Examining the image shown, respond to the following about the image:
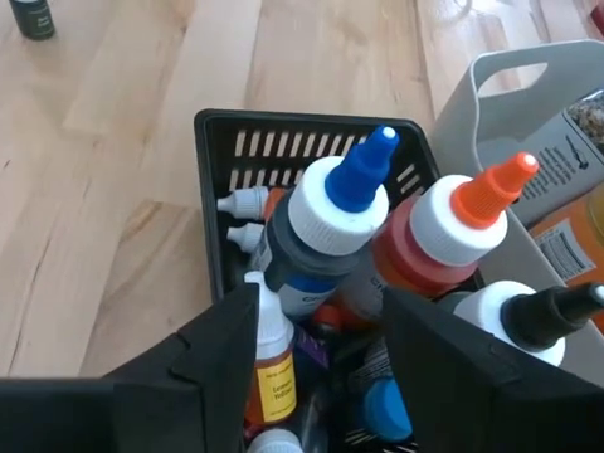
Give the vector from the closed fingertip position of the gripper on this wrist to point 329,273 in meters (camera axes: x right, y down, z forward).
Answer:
(0.001, -0.005, 0.018)

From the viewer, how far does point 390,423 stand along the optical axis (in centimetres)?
13.0

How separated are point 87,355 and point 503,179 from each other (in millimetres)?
167

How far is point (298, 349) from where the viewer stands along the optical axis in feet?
0.49

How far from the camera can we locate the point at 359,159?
0.10 metres

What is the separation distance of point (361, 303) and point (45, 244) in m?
0.14

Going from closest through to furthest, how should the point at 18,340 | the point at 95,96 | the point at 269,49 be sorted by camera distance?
1. the point at 18,340
2. the point at 95,96
3. the point at 269,49

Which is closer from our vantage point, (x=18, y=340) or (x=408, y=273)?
(x=408, y=273)

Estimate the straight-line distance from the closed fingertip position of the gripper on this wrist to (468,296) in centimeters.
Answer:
4.5

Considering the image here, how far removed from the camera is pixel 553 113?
0.28 m

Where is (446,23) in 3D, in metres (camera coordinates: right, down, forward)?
(0.130, -0.183, 0.370)

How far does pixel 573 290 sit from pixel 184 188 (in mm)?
176

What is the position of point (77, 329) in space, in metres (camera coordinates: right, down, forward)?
(-0.095, 0.043, 0.169)

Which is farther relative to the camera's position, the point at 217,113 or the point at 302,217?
the point at 217,113

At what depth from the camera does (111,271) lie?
0.18 meters

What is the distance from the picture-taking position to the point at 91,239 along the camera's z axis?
18.8cm

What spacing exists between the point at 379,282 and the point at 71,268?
0.14m

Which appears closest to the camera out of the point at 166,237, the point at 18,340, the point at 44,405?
the point at 44,405

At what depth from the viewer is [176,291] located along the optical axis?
0.617 ft

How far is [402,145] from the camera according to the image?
0.683 ft

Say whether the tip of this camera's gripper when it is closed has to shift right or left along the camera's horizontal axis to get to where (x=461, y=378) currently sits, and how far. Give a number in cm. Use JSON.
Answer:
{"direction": "right", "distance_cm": 1.9}

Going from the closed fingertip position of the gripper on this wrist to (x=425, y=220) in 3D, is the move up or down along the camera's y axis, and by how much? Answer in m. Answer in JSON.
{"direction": "up", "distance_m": 0.021}

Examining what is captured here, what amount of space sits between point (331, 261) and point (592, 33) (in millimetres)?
492

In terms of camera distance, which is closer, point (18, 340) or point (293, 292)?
point (293, 292)

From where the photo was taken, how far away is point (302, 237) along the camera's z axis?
120mm

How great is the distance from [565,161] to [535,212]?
0.112 feet

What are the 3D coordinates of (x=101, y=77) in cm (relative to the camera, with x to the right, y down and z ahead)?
(-11.7, -8.7, 23.5)
